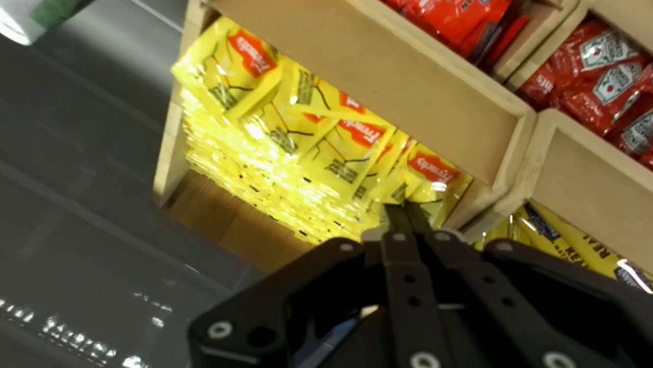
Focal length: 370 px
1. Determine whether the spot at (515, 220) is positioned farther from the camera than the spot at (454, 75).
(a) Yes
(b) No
a
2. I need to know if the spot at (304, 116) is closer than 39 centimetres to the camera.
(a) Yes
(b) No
a
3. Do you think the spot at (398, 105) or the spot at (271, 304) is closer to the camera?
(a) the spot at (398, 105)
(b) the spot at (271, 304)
b
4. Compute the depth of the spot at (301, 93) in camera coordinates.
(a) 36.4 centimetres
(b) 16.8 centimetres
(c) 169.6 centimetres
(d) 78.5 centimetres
b
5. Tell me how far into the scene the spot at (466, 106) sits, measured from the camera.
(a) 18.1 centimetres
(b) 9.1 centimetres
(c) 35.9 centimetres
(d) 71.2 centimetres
a
